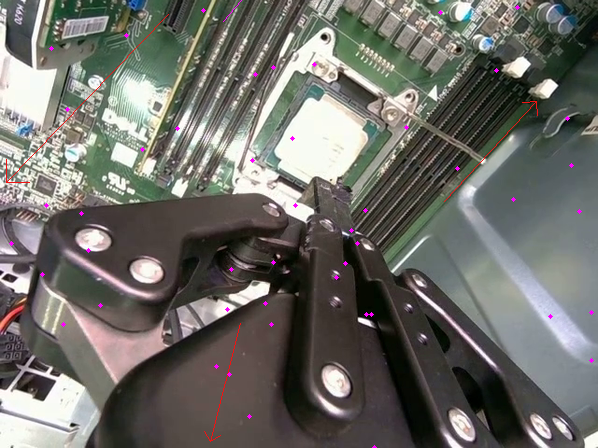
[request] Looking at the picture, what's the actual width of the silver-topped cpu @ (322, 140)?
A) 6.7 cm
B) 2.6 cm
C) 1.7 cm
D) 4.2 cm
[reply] D
